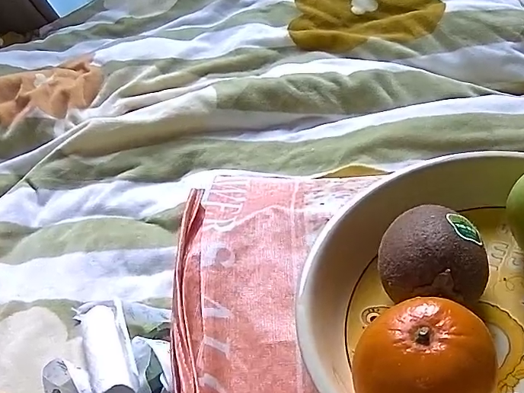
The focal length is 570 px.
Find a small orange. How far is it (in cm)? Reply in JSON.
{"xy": [425, 359], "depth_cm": 20.2}
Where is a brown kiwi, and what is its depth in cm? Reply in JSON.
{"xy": [429, 252], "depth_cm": 24.1}
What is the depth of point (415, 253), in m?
0.242
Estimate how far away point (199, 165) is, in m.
0.717
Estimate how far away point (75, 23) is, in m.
1.133
